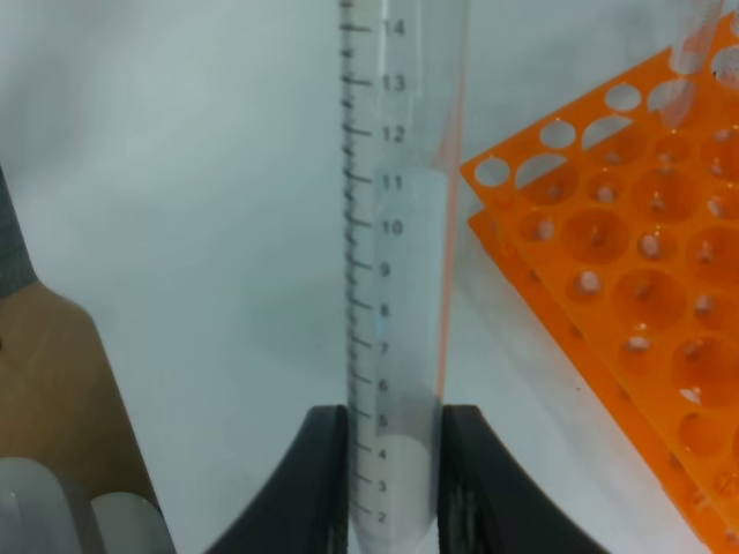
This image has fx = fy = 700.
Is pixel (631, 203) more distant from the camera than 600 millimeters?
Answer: No.
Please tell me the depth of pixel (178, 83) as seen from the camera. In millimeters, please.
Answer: Approximately 472 millimeters.
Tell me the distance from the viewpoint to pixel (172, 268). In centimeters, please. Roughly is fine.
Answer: Approximately 41 centimeters.
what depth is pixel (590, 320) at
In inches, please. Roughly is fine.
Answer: Approximately 12 inches.
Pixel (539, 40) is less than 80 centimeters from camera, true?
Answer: Yes.
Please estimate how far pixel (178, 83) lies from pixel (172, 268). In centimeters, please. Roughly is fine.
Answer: Approximately 14 centimeters.
